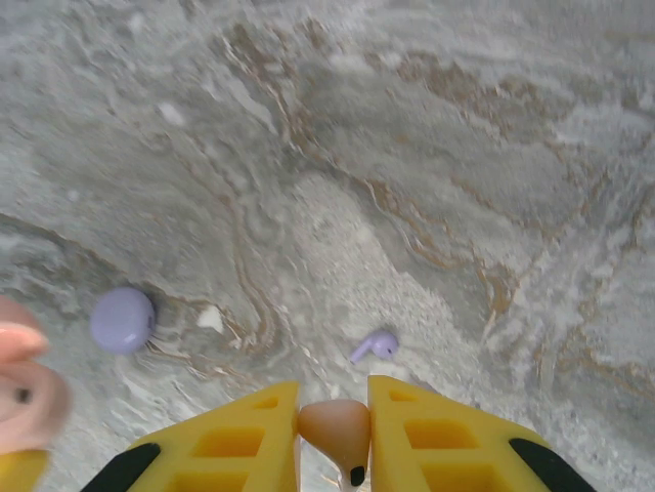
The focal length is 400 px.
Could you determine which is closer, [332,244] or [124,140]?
[332,244]

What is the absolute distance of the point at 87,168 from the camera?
35.2 centimetres

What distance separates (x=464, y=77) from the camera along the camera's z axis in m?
0.281

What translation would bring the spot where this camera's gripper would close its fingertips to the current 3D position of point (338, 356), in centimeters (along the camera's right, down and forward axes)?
(0.5, 3.8, 17.1)

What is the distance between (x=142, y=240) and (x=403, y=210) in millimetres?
208

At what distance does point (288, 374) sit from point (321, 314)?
4.7 centimetres

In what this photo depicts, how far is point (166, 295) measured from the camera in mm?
307

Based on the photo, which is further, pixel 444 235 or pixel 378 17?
pixel 378 17

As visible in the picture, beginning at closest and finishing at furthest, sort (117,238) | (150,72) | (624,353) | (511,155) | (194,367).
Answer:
(624,353) → (511,155) → (194,367) → (117,238) → (150,72)

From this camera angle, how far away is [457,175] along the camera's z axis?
268 mm

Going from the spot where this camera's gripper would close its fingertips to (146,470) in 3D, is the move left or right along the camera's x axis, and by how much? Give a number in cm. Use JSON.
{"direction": "left", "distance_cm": 2.7}

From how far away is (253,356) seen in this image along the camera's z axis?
280 mm

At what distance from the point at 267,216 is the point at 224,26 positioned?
18.0 centimetres

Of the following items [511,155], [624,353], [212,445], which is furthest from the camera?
[511,155]

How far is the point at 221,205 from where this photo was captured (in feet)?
1.016

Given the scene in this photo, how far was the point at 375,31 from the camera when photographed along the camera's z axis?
0.306 metres

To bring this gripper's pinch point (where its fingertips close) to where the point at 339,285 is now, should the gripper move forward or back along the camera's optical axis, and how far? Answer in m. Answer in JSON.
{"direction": "forward", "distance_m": 0.181}

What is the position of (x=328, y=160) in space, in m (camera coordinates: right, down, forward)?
(-0.001, -0.062, 0.295)

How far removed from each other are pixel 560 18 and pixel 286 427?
0.321 metres

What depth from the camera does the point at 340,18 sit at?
0.315 m

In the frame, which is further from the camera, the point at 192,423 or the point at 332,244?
the point at 332,244

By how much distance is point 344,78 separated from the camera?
0.304 metres

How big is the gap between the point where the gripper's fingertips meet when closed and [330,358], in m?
0.177

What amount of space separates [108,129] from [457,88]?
29.7 centimetres

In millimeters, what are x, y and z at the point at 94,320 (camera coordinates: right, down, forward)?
(-174, 55, 294)

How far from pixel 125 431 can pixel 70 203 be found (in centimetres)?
19.9

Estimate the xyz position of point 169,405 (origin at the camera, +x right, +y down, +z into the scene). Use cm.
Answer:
(-11.6, 11.6, 28.8)
